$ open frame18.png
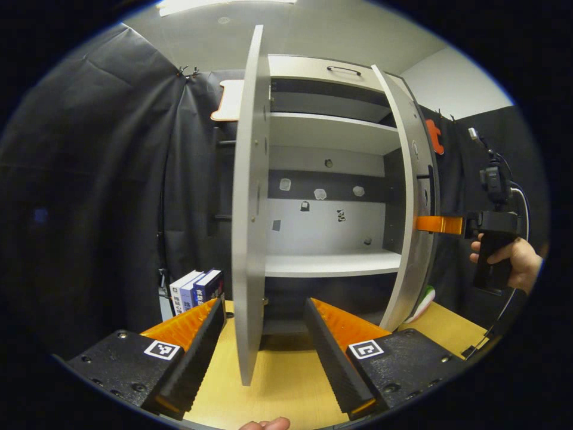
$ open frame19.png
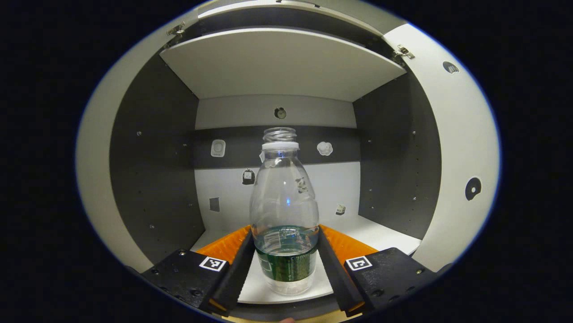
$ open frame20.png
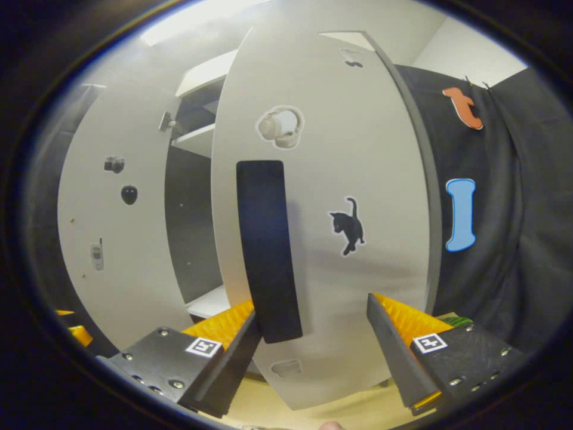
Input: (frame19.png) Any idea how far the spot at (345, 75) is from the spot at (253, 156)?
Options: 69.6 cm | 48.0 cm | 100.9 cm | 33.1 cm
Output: 33.1 cm
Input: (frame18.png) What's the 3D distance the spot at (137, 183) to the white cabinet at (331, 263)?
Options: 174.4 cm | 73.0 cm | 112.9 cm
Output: 73.0 cm
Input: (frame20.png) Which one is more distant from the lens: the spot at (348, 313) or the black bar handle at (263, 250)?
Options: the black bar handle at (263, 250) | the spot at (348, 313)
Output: the spot at (348, 313)
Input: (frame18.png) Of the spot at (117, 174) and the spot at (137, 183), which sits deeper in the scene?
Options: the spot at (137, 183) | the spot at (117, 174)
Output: the spot at (137, 183)
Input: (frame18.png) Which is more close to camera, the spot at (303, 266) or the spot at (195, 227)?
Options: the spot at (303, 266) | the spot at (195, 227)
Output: the spot at (303, 266)
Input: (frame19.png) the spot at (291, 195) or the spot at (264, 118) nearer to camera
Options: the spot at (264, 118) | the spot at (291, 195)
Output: the spot at (291, 195)
